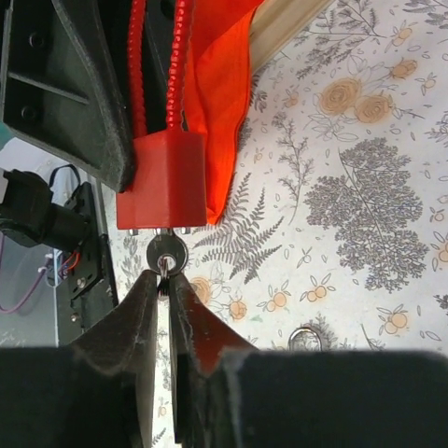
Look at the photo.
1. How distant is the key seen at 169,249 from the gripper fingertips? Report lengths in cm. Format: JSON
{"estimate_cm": 1.6}
